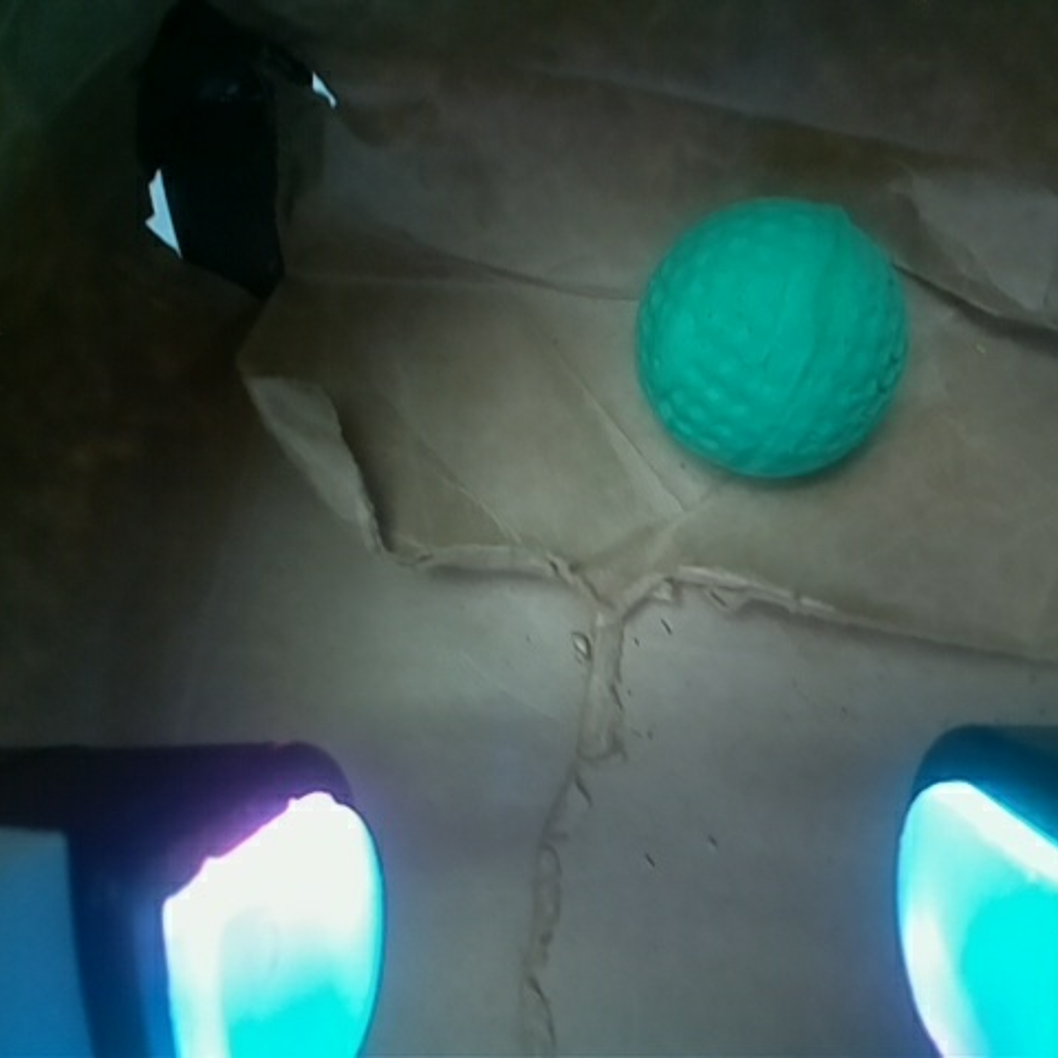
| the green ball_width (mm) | 38 |
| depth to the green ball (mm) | 95 |
